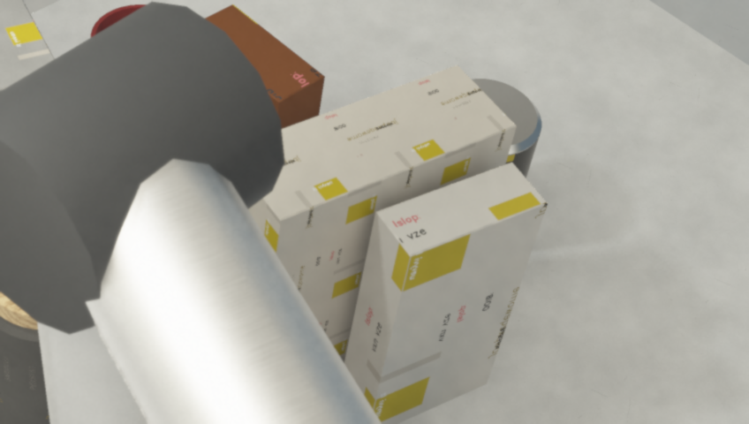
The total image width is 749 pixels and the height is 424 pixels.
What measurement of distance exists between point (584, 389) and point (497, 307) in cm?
11.9

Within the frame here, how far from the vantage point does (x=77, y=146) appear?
47.6 centimetres

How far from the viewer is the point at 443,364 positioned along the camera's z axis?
0.88 metres

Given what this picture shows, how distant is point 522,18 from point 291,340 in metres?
0.78

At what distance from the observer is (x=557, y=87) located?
114.5 cm

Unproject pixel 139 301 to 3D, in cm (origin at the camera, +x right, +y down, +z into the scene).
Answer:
(-7.9, 3.0, 47.2)

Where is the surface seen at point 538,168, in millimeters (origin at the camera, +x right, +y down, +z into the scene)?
(126, -34, 1078)

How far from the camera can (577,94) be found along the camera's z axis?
1.14 m

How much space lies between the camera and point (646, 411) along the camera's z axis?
0.94 m

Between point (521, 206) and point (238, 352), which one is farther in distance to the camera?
point (521, 206)

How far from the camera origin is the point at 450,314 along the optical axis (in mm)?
833

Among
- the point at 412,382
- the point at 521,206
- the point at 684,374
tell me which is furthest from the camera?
the point at 684,374

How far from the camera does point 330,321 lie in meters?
0.85

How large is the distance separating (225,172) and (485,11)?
71.7cm

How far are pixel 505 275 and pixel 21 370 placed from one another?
11.21 inches

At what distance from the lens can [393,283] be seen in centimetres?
78.8

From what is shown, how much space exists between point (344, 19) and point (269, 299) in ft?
2.35

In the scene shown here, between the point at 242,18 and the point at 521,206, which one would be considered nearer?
the point at 521,206

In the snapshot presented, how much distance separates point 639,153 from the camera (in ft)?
3.62

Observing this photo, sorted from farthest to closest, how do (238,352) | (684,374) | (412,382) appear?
(684,374)
(412,382)
(238,352)

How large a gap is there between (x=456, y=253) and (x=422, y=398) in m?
0.15

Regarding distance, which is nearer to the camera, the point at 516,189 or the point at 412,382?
the point at 516,189

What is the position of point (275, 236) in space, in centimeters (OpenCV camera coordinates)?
(-5.3, 1.3, 75.4)
